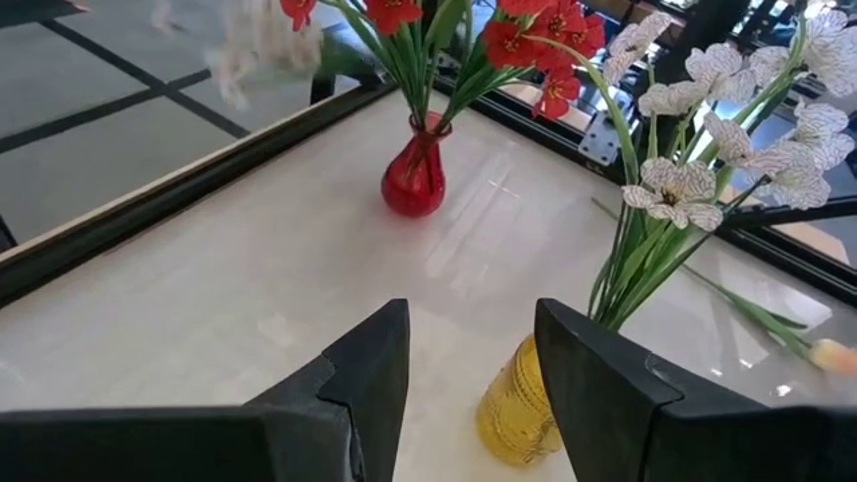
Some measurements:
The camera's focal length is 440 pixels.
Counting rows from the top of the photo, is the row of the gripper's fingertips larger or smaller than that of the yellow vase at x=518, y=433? The row number is smaller for the gripper's fingertips.
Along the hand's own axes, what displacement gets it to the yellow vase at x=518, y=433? Shift 4.7 cm to the right, 16.2 cm down and 13.3 cm forward.
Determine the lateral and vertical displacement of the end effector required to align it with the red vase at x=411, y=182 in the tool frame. In gripper coordinates, pointing the fingers straight at the red vase at x=411, y=182 calls for a shift of 3.3 cm to the left and 3.7 cm down.
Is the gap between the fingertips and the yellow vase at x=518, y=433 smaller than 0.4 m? yes
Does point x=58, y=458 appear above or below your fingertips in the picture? Point x=58, y=458 appears below the fingertips in the picture.
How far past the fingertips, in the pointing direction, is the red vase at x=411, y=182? 34.6 cm in the pointing direction.
